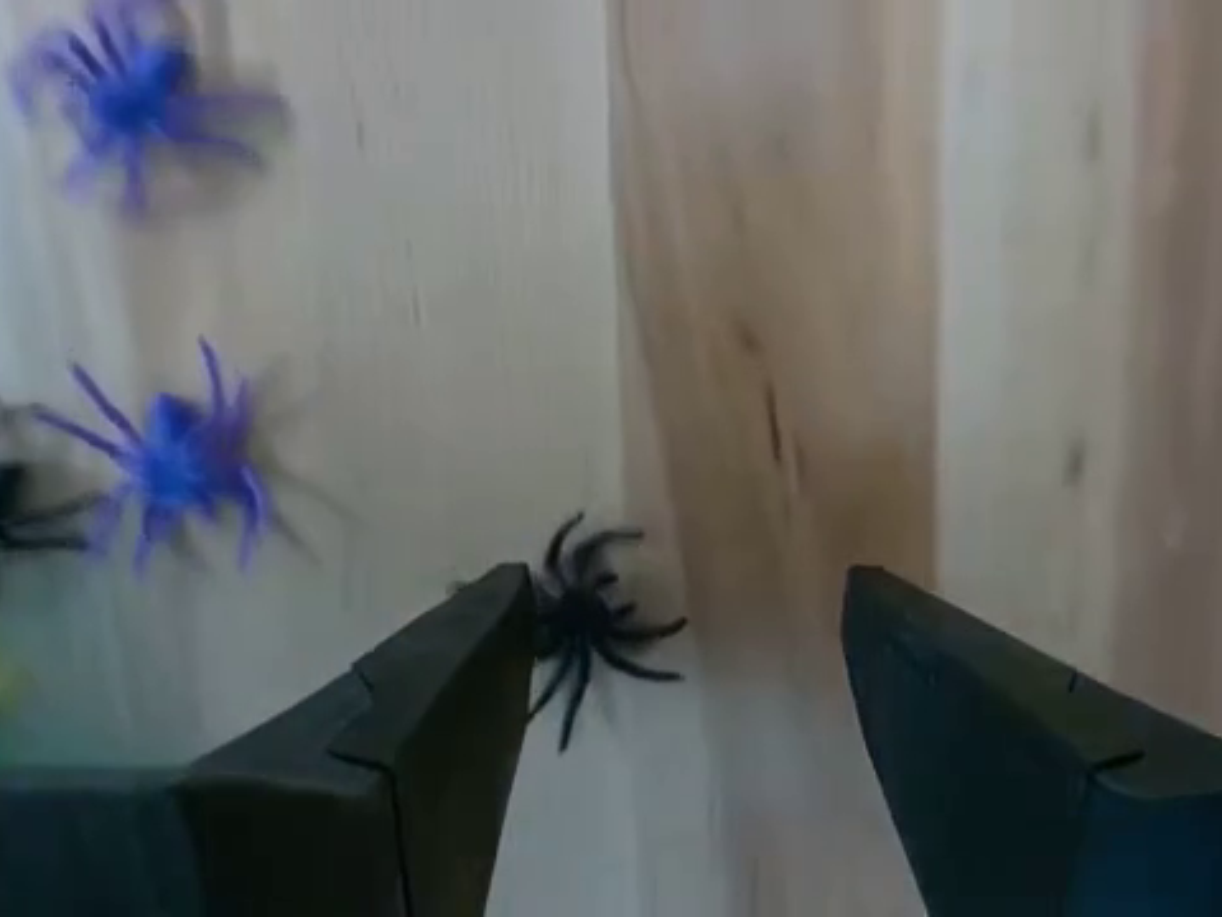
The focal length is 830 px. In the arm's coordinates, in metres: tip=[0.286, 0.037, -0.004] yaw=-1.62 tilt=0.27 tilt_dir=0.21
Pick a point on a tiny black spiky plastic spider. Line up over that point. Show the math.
Tiny black spiky plastic spider: pixel (591, 627)
Spot straight below the gripper: (699, 593)
Offset right in the picture ≈ -0.015 m
Offset up in the picture ≈ -0.006 m
Picture right, in the arm's axes = (cos(yaw), sin(yaw)) = (cos(-1.62), sin(-1.62)) = (-0.049, -0.999)
Picture up, in the arm's axes = (-sin(yaw), cos(yaw)) = (0.999, -0.049)
Move = offset right × picture right + offset up × picture up = -0.015 × (-0.049, -0.999) + (-0.006) × (0.999, -0.049) = (-0.005, 0.015) m
Target = tip + move = (0.286, 0.037) + (-0.005, 0.015) = (0.281, 0.052) m
Distance to move = √((-0.005)² + 0.015²) = 0.016 m
Lined up to begin with (within 0.02 m)? 0.016 < 0.02, so yes
